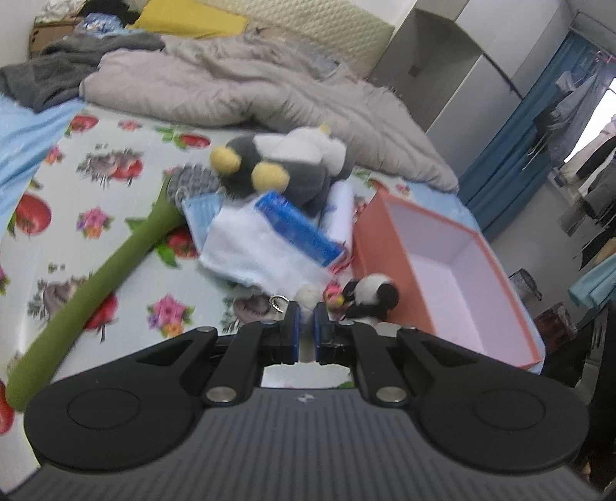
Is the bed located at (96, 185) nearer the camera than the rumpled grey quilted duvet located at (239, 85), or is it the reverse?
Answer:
bed
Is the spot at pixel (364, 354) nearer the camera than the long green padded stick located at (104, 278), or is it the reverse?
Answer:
spot at pixel (364, 354)
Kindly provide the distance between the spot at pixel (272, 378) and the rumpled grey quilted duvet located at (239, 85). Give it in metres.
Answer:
0.645
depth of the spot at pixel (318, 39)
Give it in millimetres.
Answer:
1574
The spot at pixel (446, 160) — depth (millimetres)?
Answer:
2165
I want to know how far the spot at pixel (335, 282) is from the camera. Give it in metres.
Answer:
0.433
